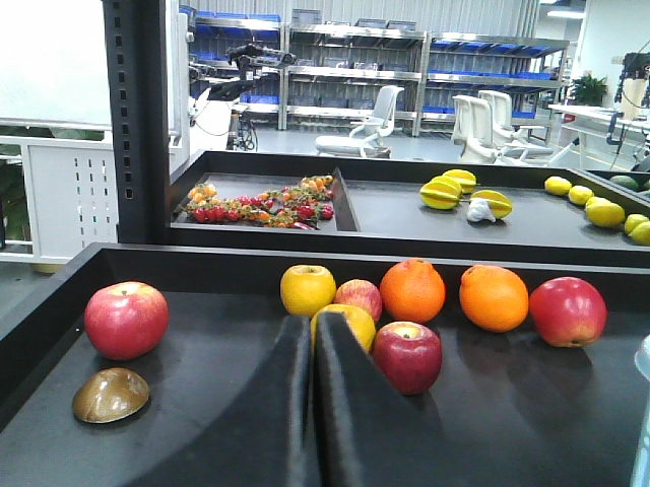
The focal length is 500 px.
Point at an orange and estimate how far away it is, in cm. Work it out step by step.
Pixel: (493, 291)
Edge pixels: (494, 266), (494, 331)
Size in pixels = 331 - 266 = 65 px
Physical size: about 9.0 cm
Distance = focal length * physical size / size in pixels = 500 * 9.0 / 65 = 69.2 cm
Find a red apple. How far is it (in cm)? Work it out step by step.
Pixel: (127, 314)
Edge pixels: (115, 284), (139, 355)
Size in pixels = sqrt((139 - 115)^2 + (355 - 284)^2) = 75 px
Physical size: about 8.8 cm
Distance = focal length * physical size / size in pixels = 500 * 8.8 / 75 = 58.7 cm
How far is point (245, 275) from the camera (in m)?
0.774
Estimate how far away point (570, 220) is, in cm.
125.8
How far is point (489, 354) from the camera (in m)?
0.665
